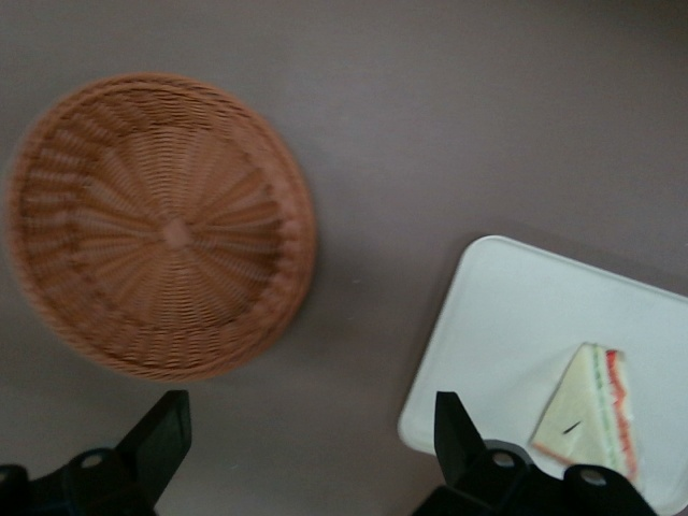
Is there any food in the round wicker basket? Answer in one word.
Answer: No
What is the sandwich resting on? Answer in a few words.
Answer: a white tray
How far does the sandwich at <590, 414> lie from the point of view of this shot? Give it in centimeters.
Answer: Its depth is about 42.7 centimeters.
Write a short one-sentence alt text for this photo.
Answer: A gripper's black fingers above a plain surface with a round woven basket and a pale tray holding a triangular sandwich.
